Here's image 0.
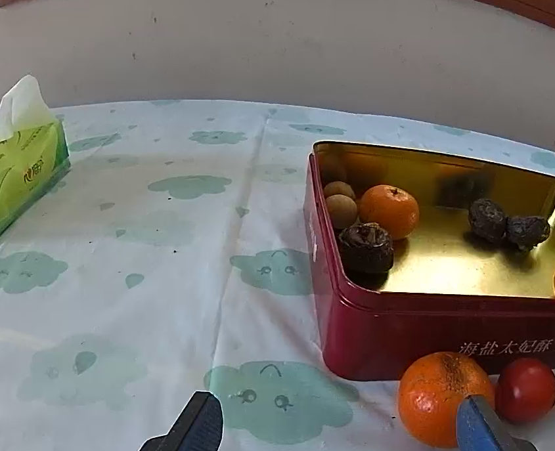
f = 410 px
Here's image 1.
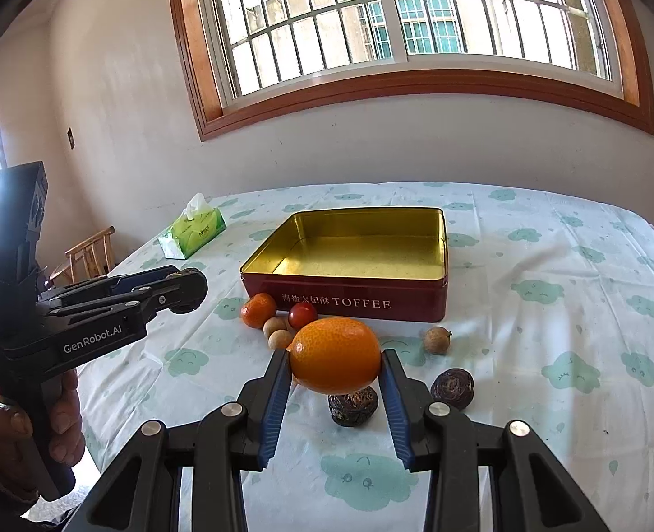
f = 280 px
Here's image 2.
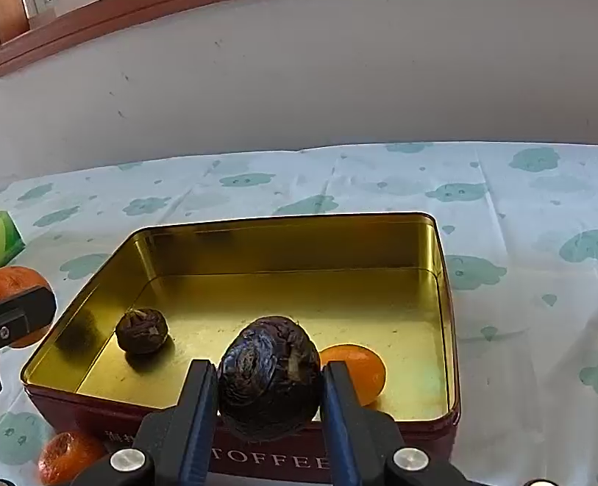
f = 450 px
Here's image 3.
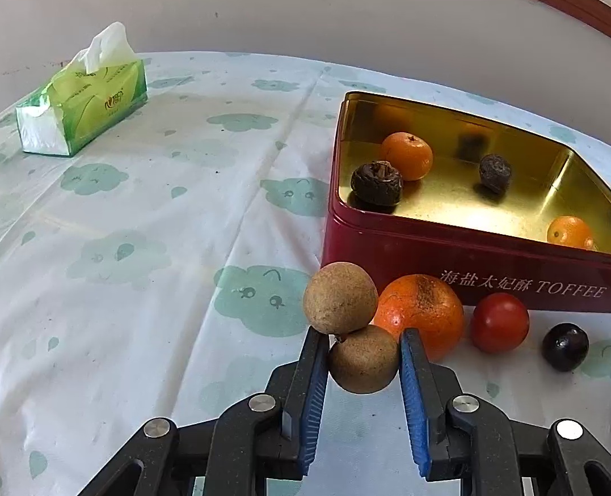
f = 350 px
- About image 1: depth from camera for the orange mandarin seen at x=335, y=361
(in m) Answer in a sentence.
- The orange mandarin seen at x=335, y=361 is at a depth of 0.110 meters.
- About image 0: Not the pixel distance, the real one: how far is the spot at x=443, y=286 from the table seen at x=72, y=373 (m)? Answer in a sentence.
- Measured point to point, the spot at x=443, y=286 and the table seen at x=72, y=373 are 0.220 meters apart.
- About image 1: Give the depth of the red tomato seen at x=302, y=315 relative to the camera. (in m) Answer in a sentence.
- The red tomato seen at x=302, y=315 is at a depth of 0.283 meters.
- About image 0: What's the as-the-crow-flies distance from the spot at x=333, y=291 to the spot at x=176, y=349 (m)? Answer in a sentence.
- A string stretched from the spot at x=333, y=291 to the spot at x=176, y=349 would measure 0.083 meters.
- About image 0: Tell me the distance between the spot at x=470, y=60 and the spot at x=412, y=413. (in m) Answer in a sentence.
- Between the spot at x=470, y=60 and the spot at x=412, y=413, the distance is 0.663 meters.
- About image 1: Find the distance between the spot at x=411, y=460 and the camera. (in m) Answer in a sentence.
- From the look of it, the spot at x=411, y=460 is 0.060 meters from the camera.
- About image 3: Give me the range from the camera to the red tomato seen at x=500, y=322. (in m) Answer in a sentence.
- From where the picture was taken, the red tomato seen at x=500, y=322 is about 0.145 meters away.
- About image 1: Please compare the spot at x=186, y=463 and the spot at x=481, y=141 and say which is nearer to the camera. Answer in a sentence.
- Of the spot at x=186, y=463 and the spot at x=481, y=141, the camera is closer to the spot at x=186, y=463.
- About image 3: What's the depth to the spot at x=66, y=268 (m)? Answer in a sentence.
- The spot at x=66, y=268 has a depth from the camera of 0.178 meters.
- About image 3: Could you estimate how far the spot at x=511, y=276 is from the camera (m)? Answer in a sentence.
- Along the camera's viewing axis, the spot at x=511, y=276 is 0.162 meters out.
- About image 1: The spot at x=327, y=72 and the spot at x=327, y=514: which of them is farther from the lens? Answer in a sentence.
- Comparing the spot at x=327, y=514 and the spot at x=327, y=72, the more distant object is the spot at x=327, y=72.
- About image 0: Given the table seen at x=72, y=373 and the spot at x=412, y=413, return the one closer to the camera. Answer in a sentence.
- Of the table seen at x=72, y=373 and the spot at x=412, y=413, nearest the camera position is the spot at x=412, y=413.
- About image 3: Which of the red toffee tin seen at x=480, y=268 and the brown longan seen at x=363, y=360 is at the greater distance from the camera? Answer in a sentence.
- Between the red toffee tin seen at x=480, y=268 and the brown longan seen at x=363, y=360, the more distant from the lens is the red toffee tin.
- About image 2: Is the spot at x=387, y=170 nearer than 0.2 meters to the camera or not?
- no
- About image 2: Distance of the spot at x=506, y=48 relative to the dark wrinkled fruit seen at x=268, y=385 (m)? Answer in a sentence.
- Between the dark wrinkled fruit seen at x=268, y=385 and the spot at x=506, y=48, the distance is 0.629 meters.
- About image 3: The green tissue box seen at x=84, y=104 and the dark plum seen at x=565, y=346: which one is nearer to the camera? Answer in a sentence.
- Comparing the green tissue box seen at x=84, y=104 with the dark plum seen at x=565, y=346, the nearer to the camera is the dark plum.
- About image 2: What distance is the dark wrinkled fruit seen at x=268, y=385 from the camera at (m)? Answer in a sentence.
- The distance between the lens and the dark wrinkled fruit seen at x=268, y=385 is 0.111 meters.
